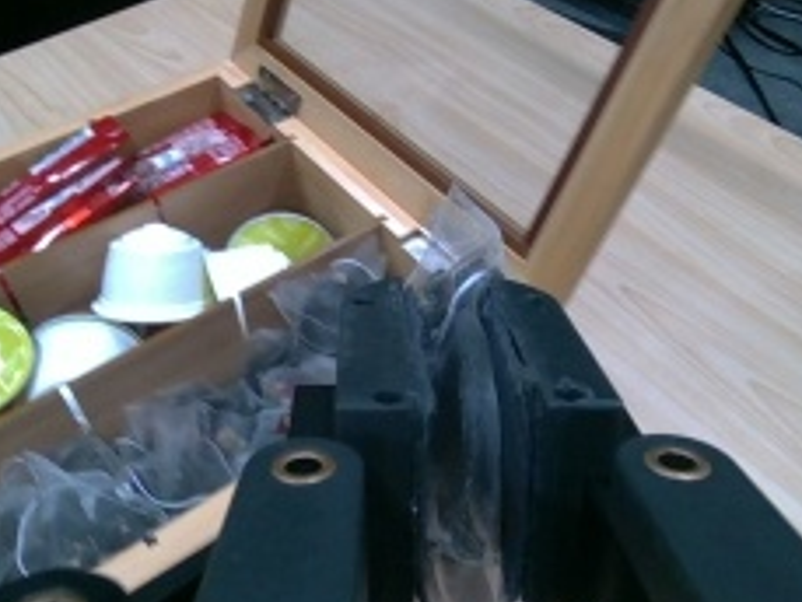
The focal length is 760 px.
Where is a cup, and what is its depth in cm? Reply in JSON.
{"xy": [152, 281], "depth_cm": 30.2}
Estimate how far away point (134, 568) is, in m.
0.219
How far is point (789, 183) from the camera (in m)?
0.440
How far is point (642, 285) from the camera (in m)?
0.389
